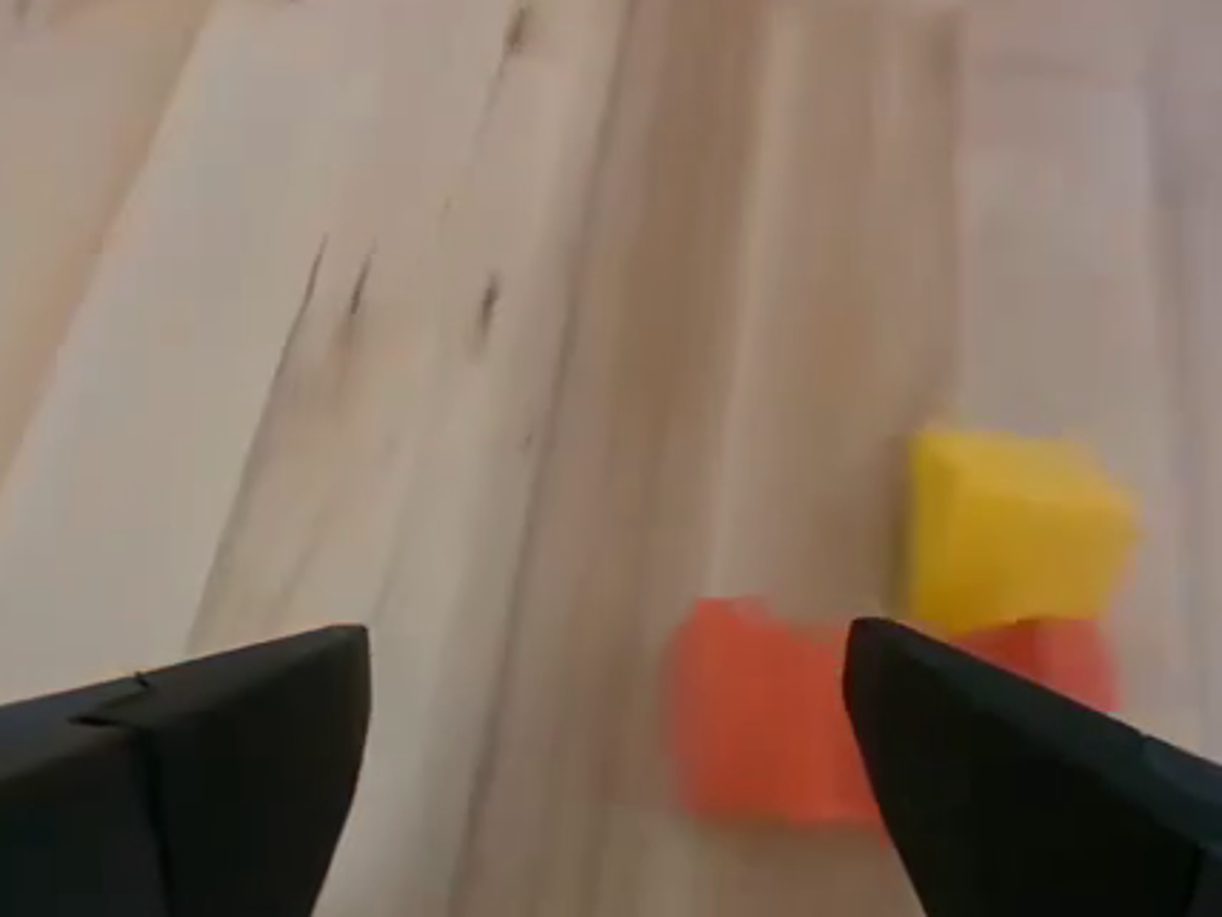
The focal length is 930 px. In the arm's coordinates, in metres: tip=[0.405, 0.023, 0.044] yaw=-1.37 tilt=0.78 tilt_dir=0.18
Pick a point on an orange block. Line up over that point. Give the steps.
Orange block: at (769, 712)
Spot straight below the gripper: (580, 741)
Offset right in the picture ≈ 0.029 m
Offset up in the picture ≈ 0.003 m
Picture right, in the arm's axes = (cos(yaw), sin(yaw)) = (cos(-1.37), sin(-1.37)) = (0.199, -0.980)
Picture up, in the arm's axes = (-sin(yaw), cos(yaw)) = (0.980, 0.199)
Move = offset right * picture right + offset up * picture up = 0.029 * (0.199, -0.980) + 0.003 * (0.980, 0.199) = (0.009, -0.028) m
Target = tip + move = (0.405, 0.023) + (0.009, -0.028) = (0.414, -0.005) m
Length of the move = sqrt(0.009^2 + (-0.028)^2) = 0.029 m
Already lined up (within 0.02 m)? 0.029 >= 0.02, so no
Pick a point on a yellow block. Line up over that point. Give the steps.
Yellow block: at (1006, 524)
Spot straight below the gripper: (580, 741)
Offset right in the picture ≈ 0.071 m
Offset up in the picture ≈ 0.033 m
Picture right, in the arm's axes = (cos(yaw), sin(yaw)) = (cos(-1.37), sin(-1.37)) = (0.199, -0.980)
Picture up, in the arm's axes = (-sin(yaw), cos(yaw)) = (0.980, 0.199)
Move = offset right * picture right + offset up * picture up = 0.071 * (0.199, -0.980) + 0.033 * (0.980, 0.199) = (0.046, -0.063) m
Target = tip + move = (0.405, 0.023) + (0.046, -0.063) = (0.451, -0.040) m
Length of the move = sqrt(0.046^2 + (-0.063)^2) = 0.078 m
Already lined up (within 0.02 m)? 0.078 >= 0.02, so no
